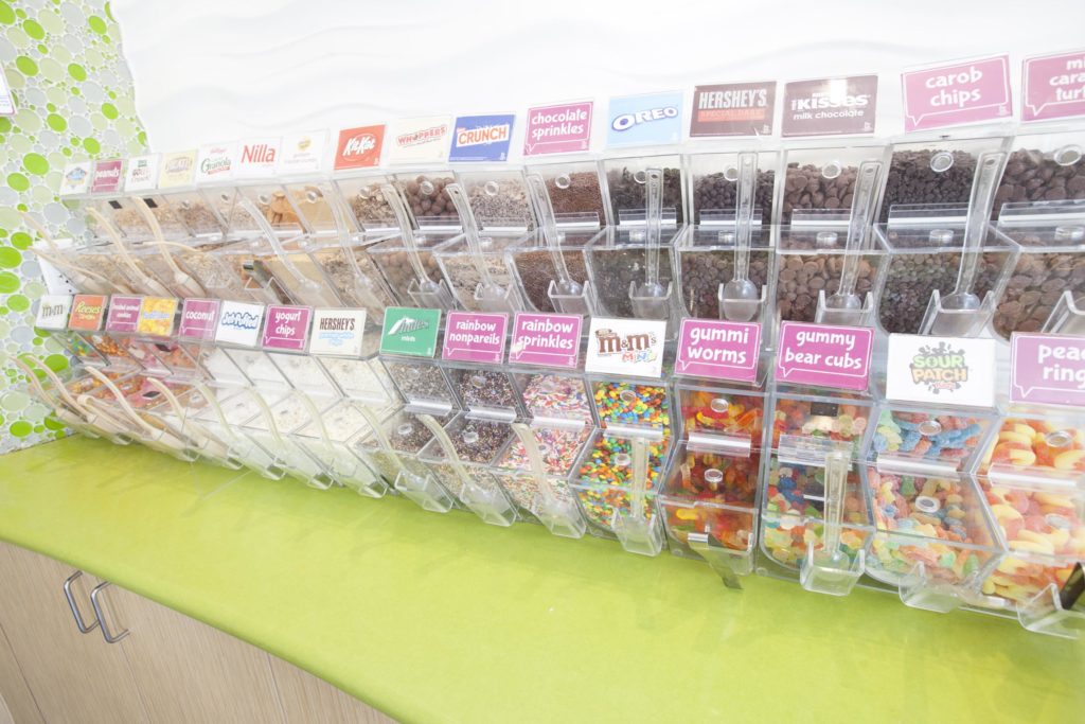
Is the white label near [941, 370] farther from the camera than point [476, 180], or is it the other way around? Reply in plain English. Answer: I'd go with point [476, 180].
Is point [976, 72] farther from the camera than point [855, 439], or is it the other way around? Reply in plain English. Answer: I'd go with point [855, 439].
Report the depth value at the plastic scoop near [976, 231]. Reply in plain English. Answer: It's roughly 71.3 centimeters from the lens.
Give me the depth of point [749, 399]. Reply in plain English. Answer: That's 80.2 centimeters.
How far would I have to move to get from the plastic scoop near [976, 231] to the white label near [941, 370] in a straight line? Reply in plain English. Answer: I get 15.9 centimeters.
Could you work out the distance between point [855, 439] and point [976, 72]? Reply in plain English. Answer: I'd say 40.5 centimeters.
